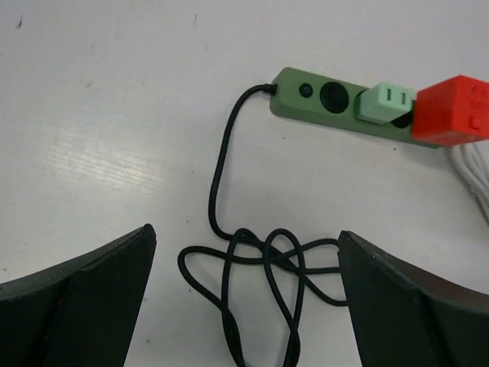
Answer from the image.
Question: Distance check: which is farther from the gripper's fingertips, the red block at 454,110 or the green power strip?
A: the red block
B: the green power strip
Answer: A

Question: Does the teal cube-shaped plug fall inside a 62 cm radius around the gripper's fingertips?
A: Yes
B: No
Answer: A

